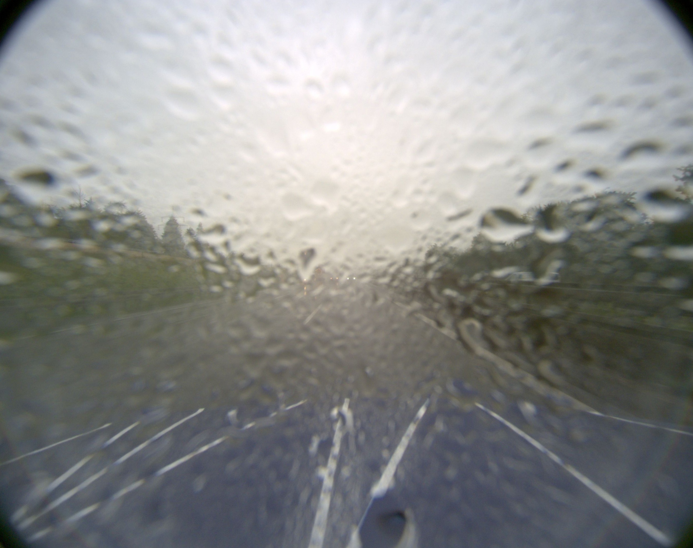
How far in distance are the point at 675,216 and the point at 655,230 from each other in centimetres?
182

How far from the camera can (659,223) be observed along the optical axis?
75.5 ft

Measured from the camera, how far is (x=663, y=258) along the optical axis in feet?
71.3

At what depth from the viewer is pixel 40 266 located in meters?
14.7

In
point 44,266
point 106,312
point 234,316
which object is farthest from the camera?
point 44,266

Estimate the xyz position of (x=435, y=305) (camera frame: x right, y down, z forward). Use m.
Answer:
(4.21, 1.41, 11.69)

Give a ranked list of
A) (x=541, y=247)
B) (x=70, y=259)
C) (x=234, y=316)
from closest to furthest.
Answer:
1. (x=234, y=316)
2. (x=70, y=259)
3. (x=541, y=247)

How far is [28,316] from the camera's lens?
901 centimetres

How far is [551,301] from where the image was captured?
5.16 meters

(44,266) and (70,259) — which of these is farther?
(70,259)

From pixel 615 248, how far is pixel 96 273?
162 ft

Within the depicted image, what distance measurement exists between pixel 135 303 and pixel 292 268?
64221mm

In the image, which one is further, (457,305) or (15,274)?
(15,274)

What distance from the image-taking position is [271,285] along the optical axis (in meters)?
36.6

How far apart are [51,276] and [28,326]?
787 cm

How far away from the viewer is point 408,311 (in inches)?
422

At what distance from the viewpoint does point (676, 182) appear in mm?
22972

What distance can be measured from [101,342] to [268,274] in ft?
143

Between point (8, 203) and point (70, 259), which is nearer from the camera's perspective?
point (70, 259)

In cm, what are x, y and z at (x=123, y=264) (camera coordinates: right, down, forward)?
(-1912, -103, 2078)

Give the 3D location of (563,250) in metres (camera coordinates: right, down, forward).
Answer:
(29.79, -3.66, 33.55)

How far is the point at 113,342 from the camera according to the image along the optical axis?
6564 millimetres

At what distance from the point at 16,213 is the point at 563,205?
112203 millimetres
